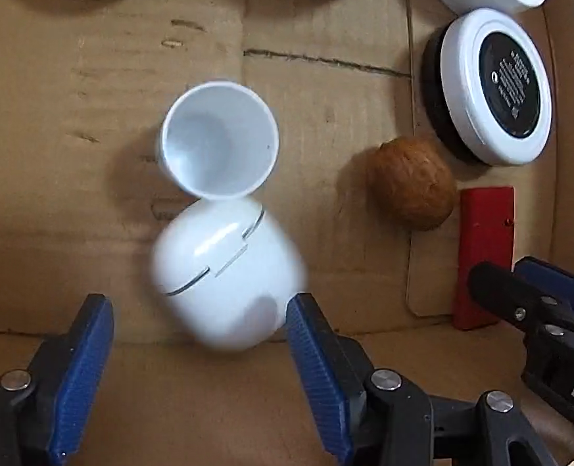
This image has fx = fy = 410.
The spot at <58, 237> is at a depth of 137 mm.
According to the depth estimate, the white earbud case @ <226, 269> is 133 mm from the camera.
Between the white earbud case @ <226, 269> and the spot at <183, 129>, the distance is 50 mm.
